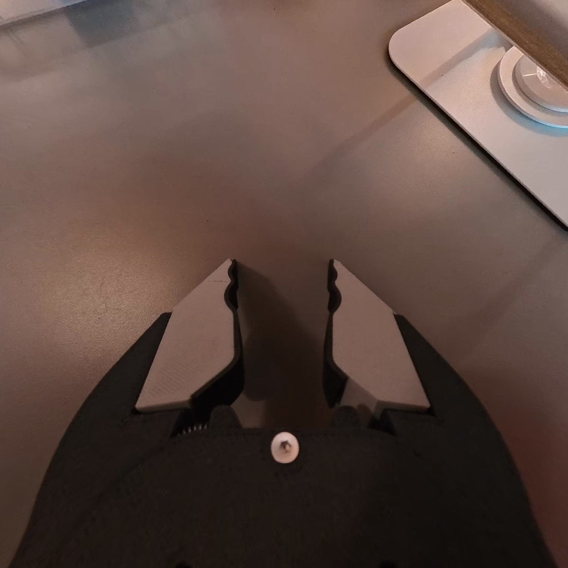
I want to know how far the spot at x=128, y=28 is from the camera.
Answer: 19.8 cm
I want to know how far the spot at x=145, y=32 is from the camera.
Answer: 19.8 cm
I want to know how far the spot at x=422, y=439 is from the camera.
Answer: 5.5 cm
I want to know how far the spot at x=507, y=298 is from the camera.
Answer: 15.3 cm
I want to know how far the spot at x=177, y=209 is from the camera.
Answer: 16.2 cm
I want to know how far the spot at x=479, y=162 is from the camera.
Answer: 17.7 cm
